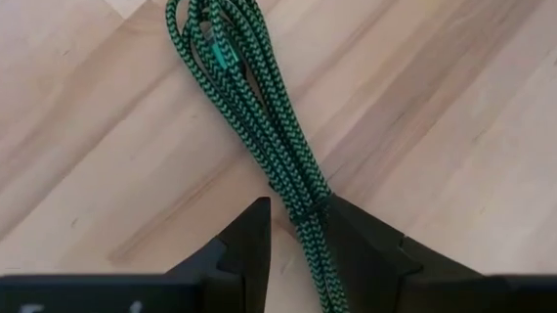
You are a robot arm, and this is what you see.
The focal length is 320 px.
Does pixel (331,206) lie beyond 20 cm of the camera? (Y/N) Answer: N.
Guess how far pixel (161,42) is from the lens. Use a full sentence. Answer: The camera sees pixel (161,42) at a depth of 0.117 m.
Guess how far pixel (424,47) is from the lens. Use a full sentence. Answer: The camera sees pixel (424,47) at a depth of 0.135 m.
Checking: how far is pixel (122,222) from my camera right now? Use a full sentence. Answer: The camera sees pixel (122,222) at a depth of 0.113 m.
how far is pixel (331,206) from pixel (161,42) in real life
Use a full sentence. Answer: The vector from pixel (161,42) to pixel (331,206) has a length of 0.086 m.
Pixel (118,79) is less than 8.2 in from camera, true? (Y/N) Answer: Y.
